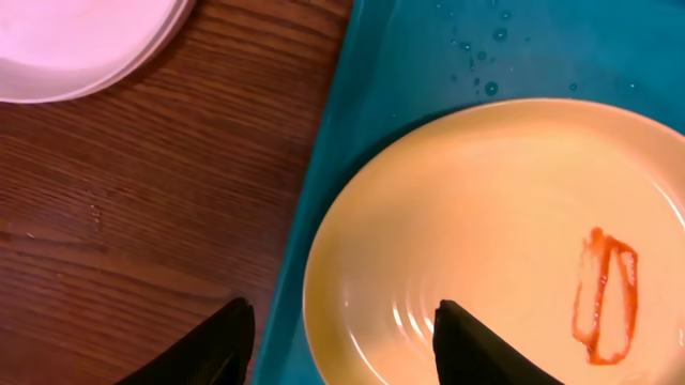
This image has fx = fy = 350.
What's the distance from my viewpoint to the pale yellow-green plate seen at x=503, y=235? About 15.6 centimeters.
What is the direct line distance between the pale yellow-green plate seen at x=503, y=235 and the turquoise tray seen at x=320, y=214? About 8.5 centimeters.
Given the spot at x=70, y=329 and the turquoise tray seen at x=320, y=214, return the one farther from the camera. The spot at x=70, y=329.
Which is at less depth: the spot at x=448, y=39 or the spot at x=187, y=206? The spot at x=448, y=39.
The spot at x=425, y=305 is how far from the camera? About 16.7 centimeters.
